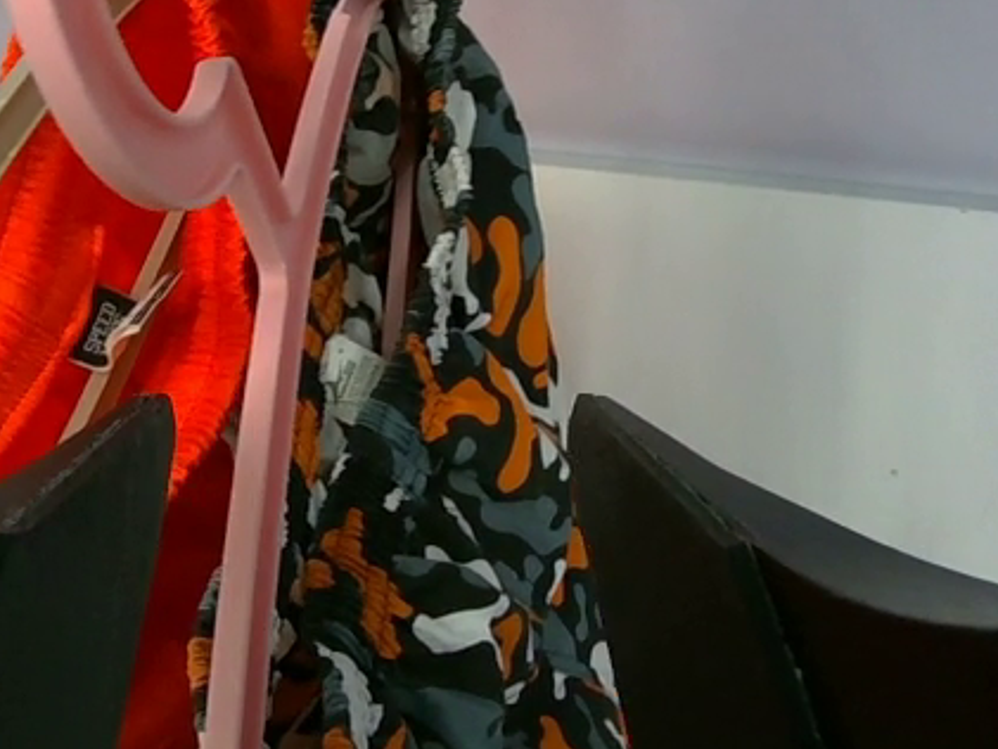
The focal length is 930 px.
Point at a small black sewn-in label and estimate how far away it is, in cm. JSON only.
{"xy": [112, 304], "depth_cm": 32.6}
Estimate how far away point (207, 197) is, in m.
0.166
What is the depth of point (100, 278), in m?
0.324
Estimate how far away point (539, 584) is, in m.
0.327
